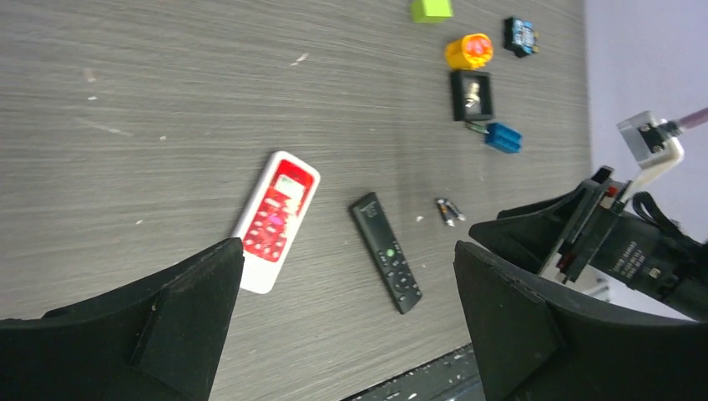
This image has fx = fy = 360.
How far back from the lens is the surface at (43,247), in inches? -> 10in
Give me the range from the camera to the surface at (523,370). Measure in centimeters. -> 9cm
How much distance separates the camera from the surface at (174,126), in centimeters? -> 31cm
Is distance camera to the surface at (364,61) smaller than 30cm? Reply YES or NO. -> NO
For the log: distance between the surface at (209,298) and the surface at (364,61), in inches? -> 15in
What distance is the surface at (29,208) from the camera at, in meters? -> 0.26m
